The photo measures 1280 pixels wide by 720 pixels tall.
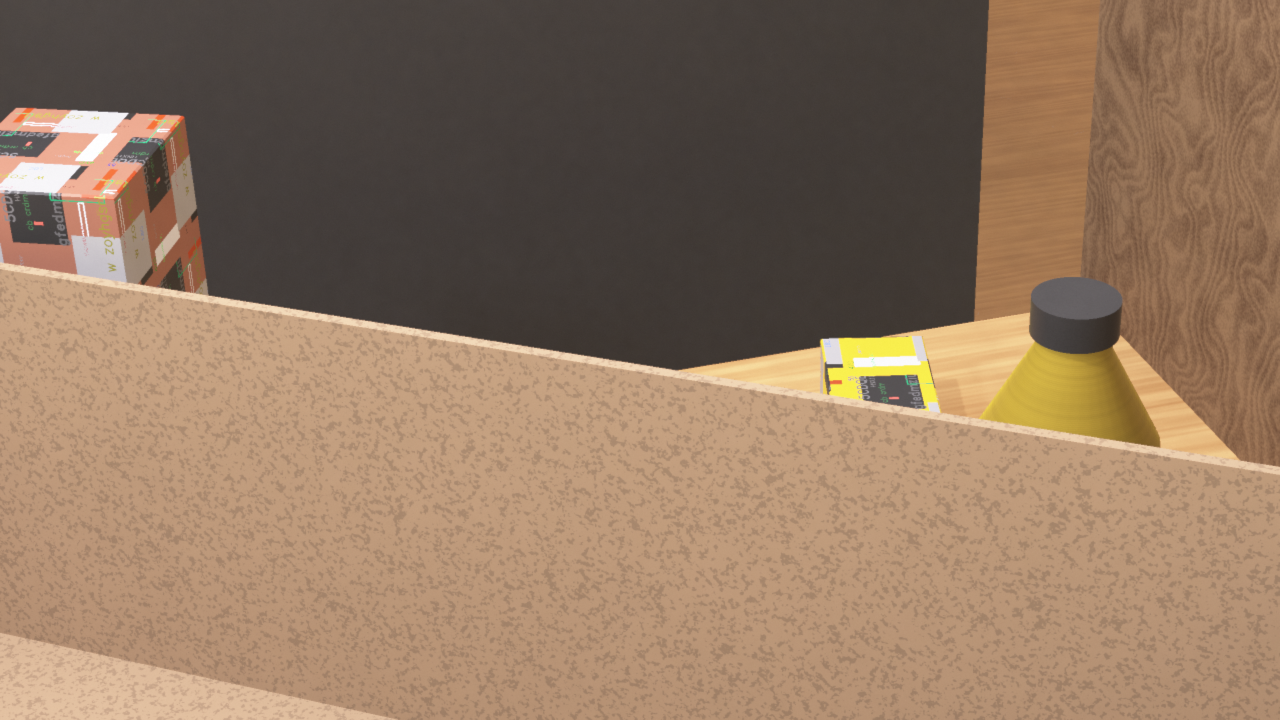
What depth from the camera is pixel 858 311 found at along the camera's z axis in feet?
4.384

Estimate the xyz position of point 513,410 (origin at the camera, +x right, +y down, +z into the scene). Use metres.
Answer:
(-0.042, 0.017, 0.788)

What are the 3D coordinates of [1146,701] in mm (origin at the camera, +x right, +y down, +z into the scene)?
(162, 109, 754)

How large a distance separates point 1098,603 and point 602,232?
0.569 metres

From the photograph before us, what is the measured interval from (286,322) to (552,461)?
10.3 cm

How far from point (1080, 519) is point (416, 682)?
0.266 metres

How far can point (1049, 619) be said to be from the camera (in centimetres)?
75.2

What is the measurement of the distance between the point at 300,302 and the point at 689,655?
1.599 feet

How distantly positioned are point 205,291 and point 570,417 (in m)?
0.224

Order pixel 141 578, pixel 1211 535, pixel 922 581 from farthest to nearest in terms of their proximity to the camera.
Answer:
pixel 141 578 → pixel 922 581 → pixel 1211 535

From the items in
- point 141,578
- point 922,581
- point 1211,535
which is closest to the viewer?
point 1211,535

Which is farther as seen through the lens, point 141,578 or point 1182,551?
point 141,578

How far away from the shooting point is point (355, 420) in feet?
2.673

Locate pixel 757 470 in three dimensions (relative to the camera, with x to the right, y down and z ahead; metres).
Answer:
(0.038, 0.036, 0.764)

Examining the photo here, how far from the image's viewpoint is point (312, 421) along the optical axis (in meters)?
0.822

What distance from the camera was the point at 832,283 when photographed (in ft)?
4.339

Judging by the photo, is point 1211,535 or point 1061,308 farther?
point 1061,308

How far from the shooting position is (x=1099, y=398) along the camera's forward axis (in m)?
0.781

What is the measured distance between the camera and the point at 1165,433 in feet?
3.420

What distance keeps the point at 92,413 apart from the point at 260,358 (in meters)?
0.082

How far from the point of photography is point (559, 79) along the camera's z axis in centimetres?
121.8

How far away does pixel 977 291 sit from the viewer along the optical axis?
2.932 meters
